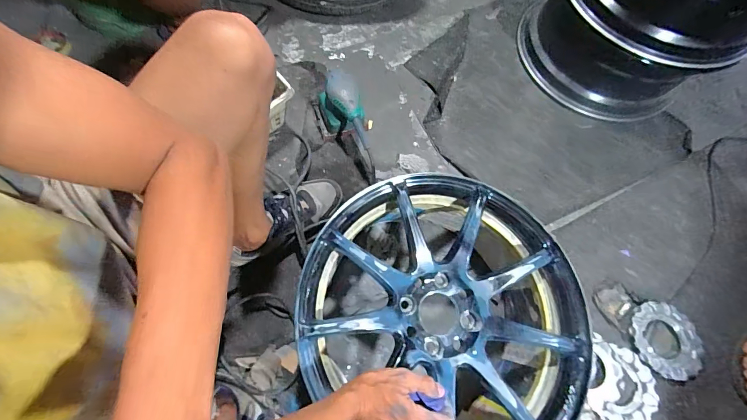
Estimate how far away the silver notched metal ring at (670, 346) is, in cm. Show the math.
Edge pixels: (666, 303), (667, 381)
Actual size across the view ≈ 15.4 cm
Size in pixels = sqrt((667 - 666)^2 + (381 - 303)^2) = 78 px
Focal length ≈ 370 px
Depth = focal length * actual size / size in pixels = 370 * 15.4 / 78 = 73.1 cm
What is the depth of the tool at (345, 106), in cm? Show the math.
Edge pixels: (331, 70), (348, 130)
Actual size across the view ≈ 13.8 cm
Size in pixels = sqrt((348 - 331)^2 + (130 - 70)^2) = 62 px
Depth = focal length * actual size / size in pixels = 370 * 13.8 / 62 = 82.4 cm
